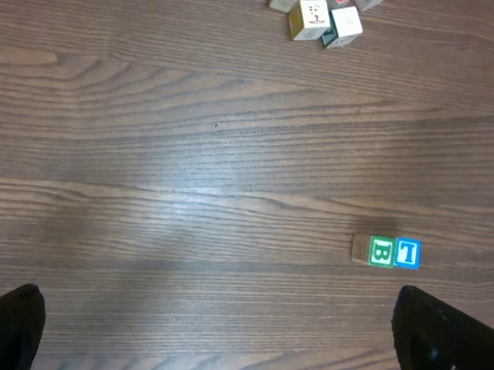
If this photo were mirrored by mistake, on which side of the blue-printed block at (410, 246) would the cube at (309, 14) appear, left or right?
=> Right
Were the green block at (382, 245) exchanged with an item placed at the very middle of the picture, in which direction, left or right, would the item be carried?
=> Right
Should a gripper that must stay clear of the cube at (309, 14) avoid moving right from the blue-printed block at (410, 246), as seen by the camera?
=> No
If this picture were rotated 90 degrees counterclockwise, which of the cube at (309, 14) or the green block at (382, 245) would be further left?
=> The cube
